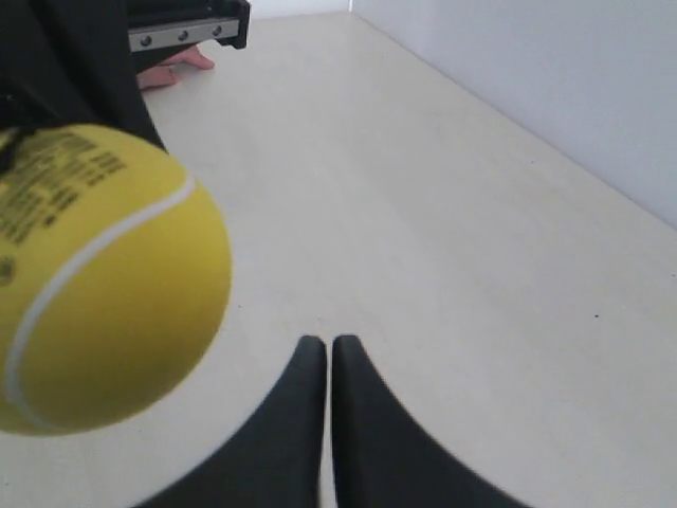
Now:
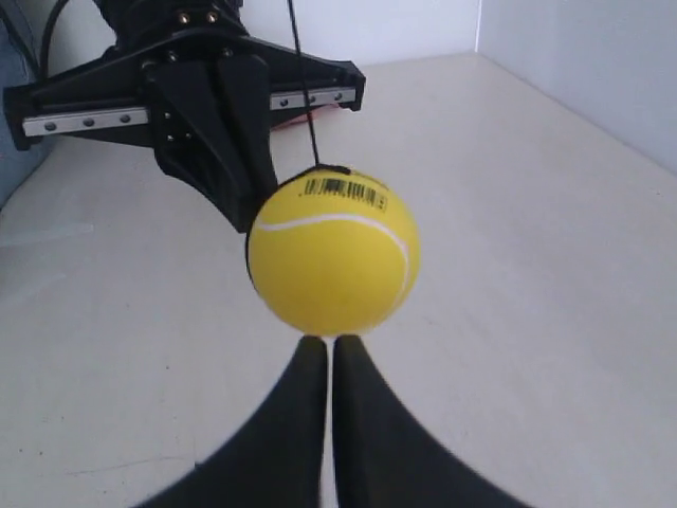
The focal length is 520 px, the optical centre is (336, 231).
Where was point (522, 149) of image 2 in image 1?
[405, 121]
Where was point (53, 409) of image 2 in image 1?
out of view
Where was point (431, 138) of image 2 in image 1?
[311, 109]
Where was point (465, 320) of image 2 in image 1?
[366, 323]
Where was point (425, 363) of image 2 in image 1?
hidden
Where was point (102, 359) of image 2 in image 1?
out of view
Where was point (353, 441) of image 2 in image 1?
on the gripper
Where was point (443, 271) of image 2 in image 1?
[337, 266]
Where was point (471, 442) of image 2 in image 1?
hidden
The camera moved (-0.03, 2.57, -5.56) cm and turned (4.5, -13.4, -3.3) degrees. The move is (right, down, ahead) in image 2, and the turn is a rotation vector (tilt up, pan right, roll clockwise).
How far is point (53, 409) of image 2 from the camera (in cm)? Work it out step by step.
Same point in image 1: out of view, so can't triangulate
Depth: about 32.7 cm
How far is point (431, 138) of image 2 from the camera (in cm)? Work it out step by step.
Same point in image 1: (311, 109)
Lens distortion: small
Without the rotation = (311, 109) rotated by (-4.5, 13.4, 3.3) degrees = (439, 152)
Shift in y = 152 - 138 = 14 px
Pixels from centre = 152 - 231 = -79 px
Depth = (focal length * move down - pixels from centre * move ahead) / shift = (520 * 2.57 - (-79) * (-5.56)) / 14 = (1336.4 - 439.24) / 14 = 897.16 / 14 = 64.1 cm
